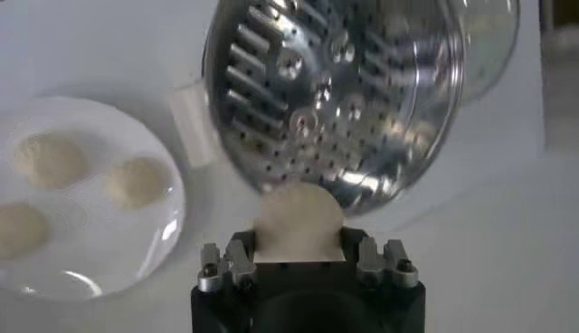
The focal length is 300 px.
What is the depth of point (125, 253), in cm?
49.3
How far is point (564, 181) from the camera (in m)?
0.609
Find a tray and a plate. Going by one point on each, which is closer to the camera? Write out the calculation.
Tray: pixel (335, 91), depth ≈ 38.8 cm
Plate: pixel (109, 258), depth ≈ 48.8 cm
Comparison: 38.8 < 48.8
Answer: tray
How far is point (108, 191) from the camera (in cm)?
46.9
